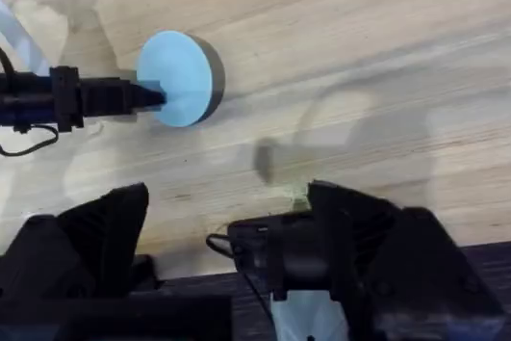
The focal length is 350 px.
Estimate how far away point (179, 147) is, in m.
0.463
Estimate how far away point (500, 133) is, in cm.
37.3
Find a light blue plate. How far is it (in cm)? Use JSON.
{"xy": [173, 69], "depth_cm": 42.8}
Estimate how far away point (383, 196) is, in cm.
41.1
